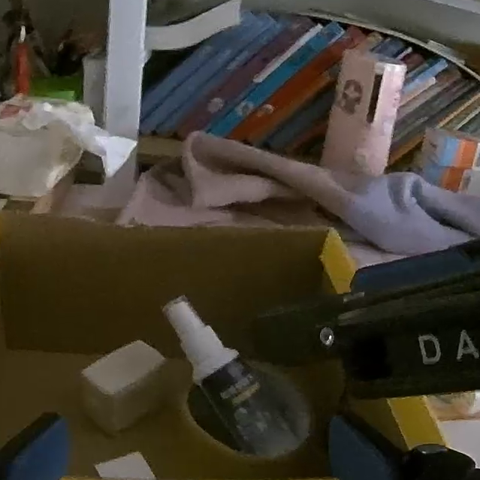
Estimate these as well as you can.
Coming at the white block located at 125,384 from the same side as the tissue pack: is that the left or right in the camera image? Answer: left
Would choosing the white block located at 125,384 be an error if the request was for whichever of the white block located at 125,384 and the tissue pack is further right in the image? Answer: no
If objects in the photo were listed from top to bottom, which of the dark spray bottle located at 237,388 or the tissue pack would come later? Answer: the dark spray bottle
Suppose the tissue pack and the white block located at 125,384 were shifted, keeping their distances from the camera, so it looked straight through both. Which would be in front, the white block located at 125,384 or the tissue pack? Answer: the white block
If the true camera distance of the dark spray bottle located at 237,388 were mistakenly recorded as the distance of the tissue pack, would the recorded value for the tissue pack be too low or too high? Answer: too low
